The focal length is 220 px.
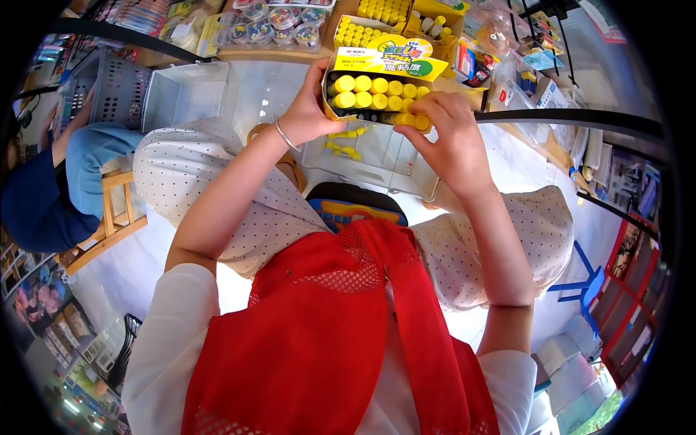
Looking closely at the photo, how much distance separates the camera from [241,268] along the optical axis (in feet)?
1.238

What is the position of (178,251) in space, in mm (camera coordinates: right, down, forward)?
(-235, 51, 271)

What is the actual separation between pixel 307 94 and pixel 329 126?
5.2 centimetres

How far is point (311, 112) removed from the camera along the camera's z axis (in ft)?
0.842

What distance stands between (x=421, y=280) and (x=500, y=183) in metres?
0.717

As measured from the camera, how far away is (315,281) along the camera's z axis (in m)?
0.280

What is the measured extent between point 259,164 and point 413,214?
1.614 feet

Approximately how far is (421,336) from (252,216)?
31.1 cm

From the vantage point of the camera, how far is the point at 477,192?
21.1 centimetres

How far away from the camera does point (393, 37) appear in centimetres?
15.0

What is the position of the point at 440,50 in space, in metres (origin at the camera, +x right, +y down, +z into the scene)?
(0.283, -0.447, 0.422)

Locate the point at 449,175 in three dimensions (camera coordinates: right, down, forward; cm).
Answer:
(12.3, -4.6, 21.7)

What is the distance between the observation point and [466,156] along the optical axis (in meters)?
0.194

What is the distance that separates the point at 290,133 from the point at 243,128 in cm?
48.0

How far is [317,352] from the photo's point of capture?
0.179 metres

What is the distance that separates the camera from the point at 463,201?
0.226 meters

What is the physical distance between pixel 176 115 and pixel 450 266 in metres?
0.961

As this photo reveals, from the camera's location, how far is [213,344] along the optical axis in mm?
158

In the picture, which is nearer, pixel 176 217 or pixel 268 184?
pixel 176 217
